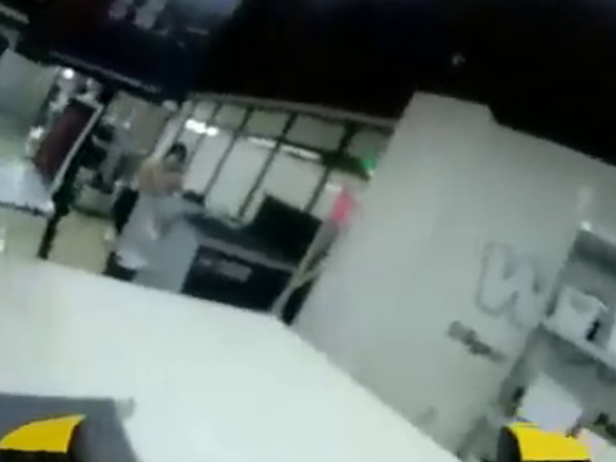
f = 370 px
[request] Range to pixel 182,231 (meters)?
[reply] 2.411
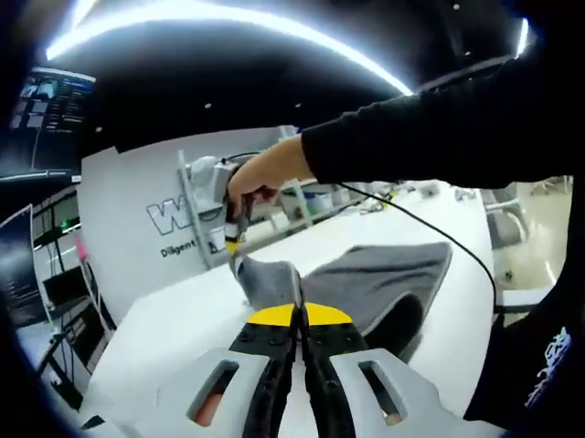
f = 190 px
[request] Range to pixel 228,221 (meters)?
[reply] 0.328
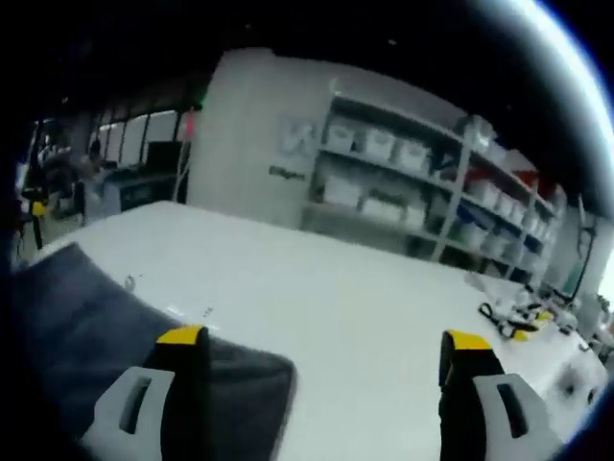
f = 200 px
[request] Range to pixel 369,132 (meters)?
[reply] 1.644
